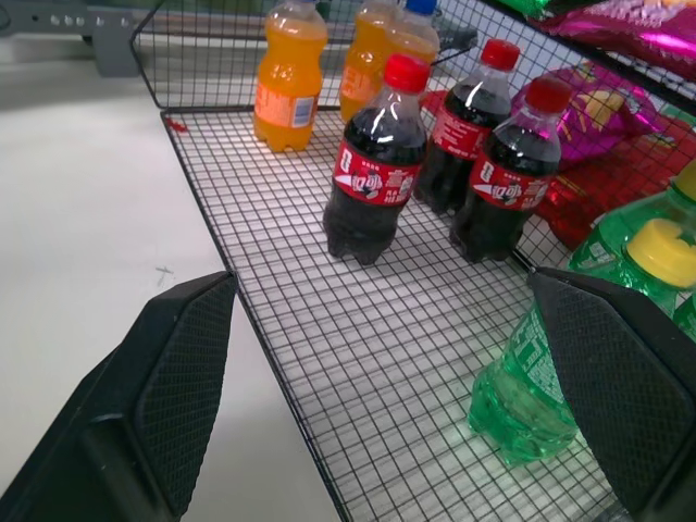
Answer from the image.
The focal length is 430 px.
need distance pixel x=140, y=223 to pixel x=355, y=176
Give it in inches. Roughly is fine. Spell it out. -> seven inches
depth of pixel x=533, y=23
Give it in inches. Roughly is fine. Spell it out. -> seven inches
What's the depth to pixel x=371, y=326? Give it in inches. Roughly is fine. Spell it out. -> twelve inches
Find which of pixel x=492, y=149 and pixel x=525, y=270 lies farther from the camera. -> pixel x=525, y=270
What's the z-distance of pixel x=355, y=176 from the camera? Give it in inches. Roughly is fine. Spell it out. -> twelve inches
